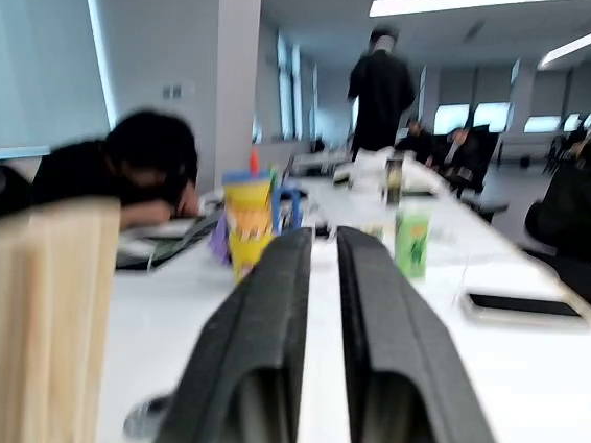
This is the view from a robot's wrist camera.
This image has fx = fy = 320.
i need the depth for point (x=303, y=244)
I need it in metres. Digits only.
0.082
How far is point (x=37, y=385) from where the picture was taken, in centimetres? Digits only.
11.2
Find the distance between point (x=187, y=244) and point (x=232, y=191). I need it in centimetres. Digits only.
39.3
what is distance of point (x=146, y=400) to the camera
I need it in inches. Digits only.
13.4
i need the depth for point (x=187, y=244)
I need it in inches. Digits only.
34.5
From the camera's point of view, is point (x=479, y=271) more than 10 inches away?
yes
